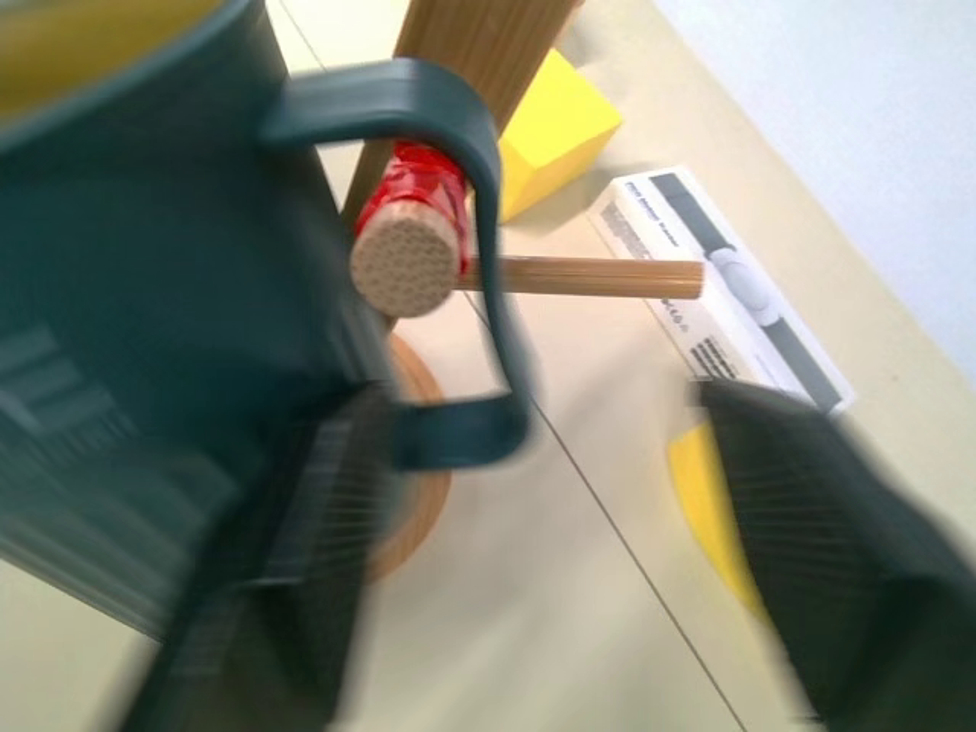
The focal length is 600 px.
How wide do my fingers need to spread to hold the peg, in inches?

0.5 inches.

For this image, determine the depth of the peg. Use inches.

2.5 inches.

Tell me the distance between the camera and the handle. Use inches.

2.8 inches.

